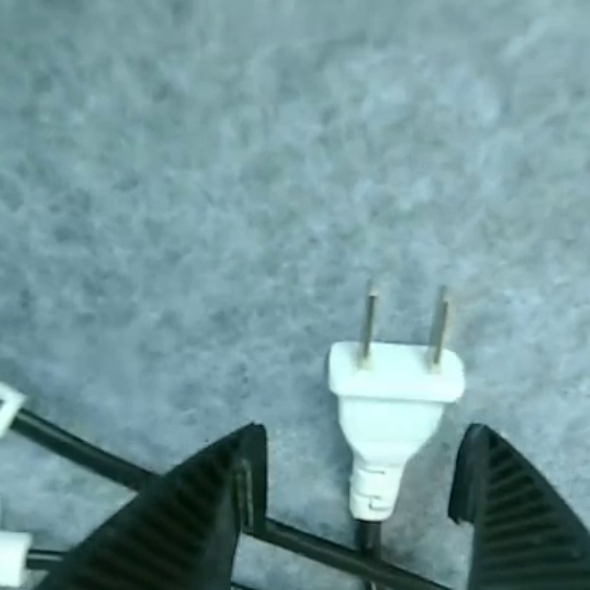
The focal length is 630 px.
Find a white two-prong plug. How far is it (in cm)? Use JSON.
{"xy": [393, 389], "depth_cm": 11.4}
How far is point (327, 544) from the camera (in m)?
0.14
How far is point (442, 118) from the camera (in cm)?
10.4
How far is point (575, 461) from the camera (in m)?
0.14
